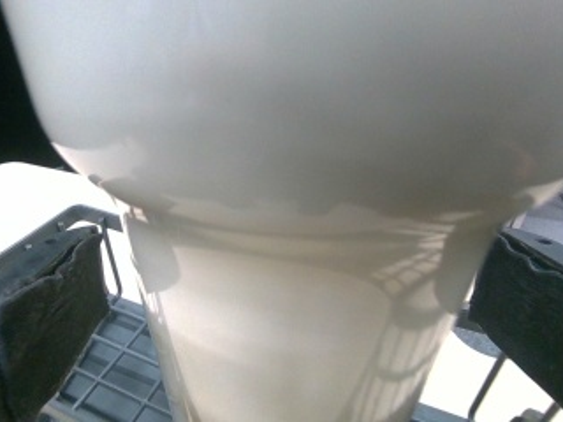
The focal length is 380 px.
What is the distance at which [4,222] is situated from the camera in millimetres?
363

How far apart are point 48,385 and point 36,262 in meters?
0.022

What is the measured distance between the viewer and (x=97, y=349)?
20.7 centimetres

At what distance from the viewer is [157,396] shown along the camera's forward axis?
7.63 inches

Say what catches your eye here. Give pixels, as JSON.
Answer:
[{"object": "basket rails", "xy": [9, 255]}, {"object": "cup", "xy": [299, 218]}]

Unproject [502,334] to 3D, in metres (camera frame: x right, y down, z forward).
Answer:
(0.046, 0.026, 0.083)

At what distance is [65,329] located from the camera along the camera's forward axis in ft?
0.229

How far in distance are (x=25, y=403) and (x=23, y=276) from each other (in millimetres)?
21

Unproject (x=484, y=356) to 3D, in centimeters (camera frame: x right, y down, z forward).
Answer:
(13.2, 9.5, 26.0)

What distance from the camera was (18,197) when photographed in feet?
1.320

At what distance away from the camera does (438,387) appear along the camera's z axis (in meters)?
0.239

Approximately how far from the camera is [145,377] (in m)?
0.201

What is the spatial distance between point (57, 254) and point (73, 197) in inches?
15.25

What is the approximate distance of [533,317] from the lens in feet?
0.250

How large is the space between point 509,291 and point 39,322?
0.090m
